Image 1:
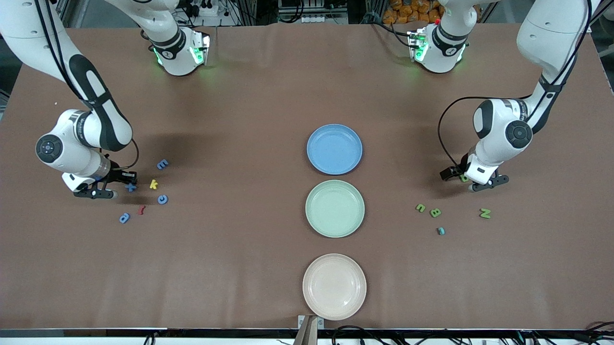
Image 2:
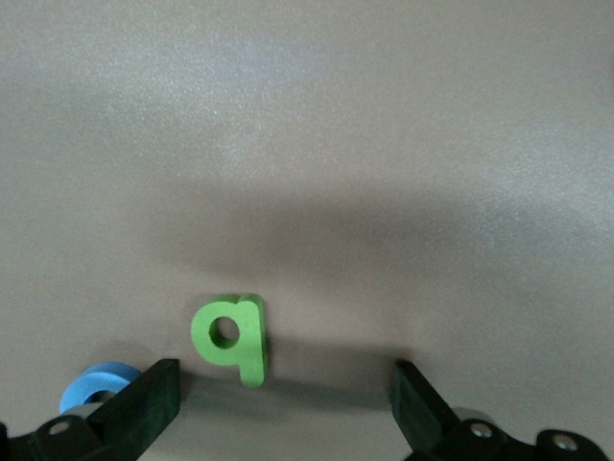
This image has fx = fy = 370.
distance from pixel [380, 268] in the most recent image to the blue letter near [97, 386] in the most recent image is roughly 107 millimetres
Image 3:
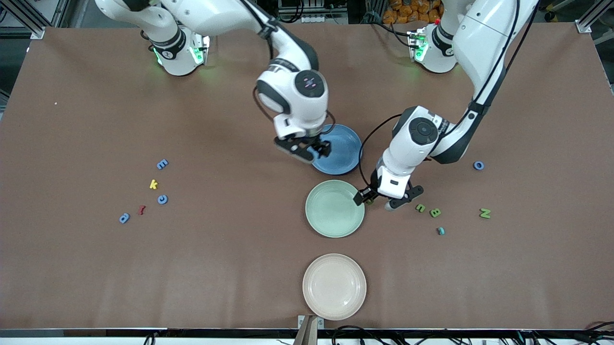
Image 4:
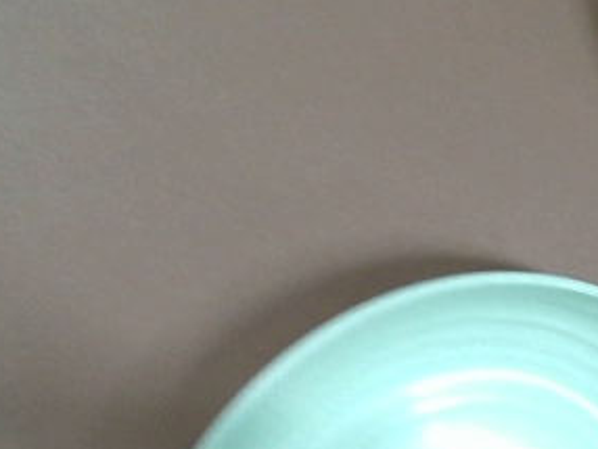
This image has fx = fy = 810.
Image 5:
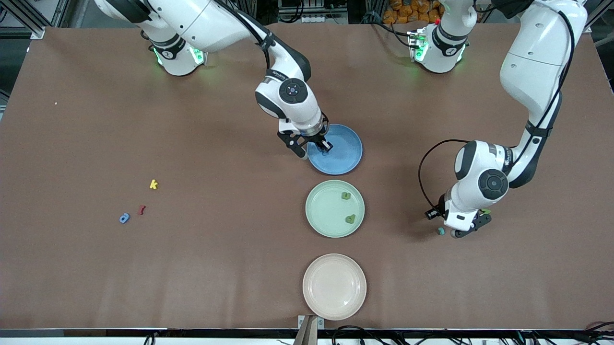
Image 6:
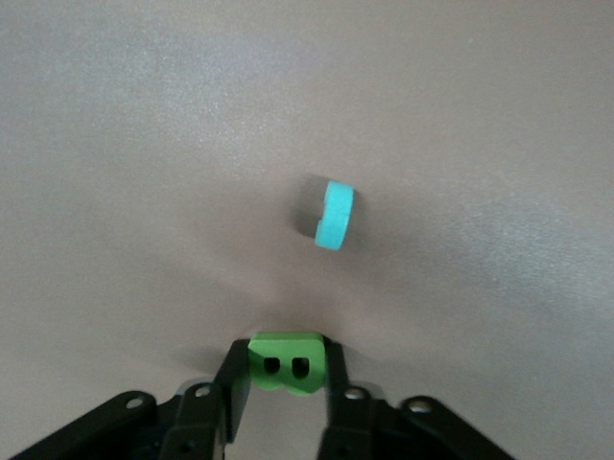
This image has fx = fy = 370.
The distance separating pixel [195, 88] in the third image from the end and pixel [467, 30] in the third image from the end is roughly 81 millimetres.
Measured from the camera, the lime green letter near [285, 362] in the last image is 144 millimetres away.
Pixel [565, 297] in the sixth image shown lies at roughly 151 millimetres from the camera.
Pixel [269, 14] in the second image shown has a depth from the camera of 115 millimetres.
